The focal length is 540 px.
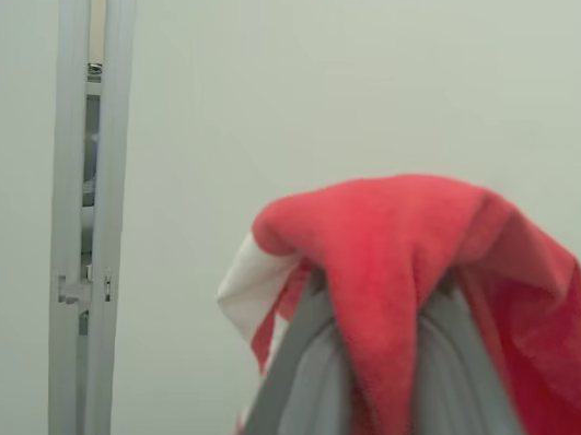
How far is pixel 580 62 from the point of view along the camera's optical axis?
1.024 metres

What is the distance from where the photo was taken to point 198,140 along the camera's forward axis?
79.4 cm

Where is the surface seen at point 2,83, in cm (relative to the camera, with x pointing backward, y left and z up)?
(-70.6, 36.0, 17.0)

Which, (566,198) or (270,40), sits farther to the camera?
(566,198)

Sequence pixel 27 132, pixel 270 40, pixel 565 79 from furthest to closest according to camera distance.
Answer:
1. pixel 565 79
2. pixel 270 40
3. pixel 27 132

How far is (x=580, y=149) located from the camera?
1056 mm

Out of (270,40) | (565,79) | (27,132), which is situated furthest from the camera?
(565,79)

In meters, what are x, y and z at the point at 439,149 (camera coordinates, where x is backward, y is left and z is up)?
(-0.935, -0.267, 0.122)

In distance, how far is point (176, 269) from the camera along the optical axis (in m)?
0.813

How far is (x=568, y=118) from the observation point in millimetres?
1034

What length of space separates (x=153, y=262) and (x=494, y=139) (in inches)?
25.15

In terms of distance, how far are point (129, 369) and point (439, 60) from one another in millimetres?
699

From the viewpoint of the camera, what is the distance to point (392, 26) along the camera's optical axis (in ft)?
2.852

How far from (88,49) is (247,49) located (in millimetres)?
215

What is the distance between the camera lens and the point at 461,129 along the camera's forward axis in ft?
3.103

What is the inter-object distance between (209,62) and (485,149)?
528 mm

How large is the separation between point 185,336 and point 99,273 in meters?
0.154

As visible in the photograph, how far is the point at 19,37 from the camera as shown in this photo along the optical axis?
70.2 centimetres

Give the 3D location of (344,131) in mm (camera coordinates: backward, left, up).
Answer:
(-867, -87, 141)

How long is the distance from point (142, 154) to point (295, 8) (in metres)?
0.318

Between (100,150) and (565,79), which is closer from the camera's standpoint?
(100,150)

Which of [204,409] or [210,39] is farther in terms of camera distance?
[204,409]

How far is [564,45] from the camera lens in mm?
1003
